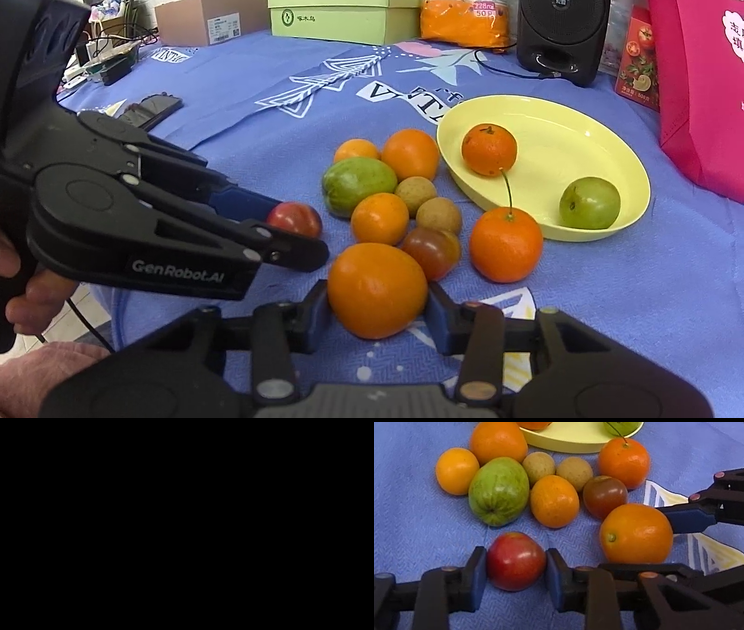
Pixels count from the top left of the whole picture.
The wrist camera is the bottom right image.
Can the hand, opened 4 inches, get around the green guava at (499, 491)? yes
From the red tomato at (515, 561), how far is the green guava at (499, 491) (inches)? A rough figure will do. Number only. 2
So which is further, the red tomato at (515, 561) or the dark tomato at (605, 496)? dark tomato
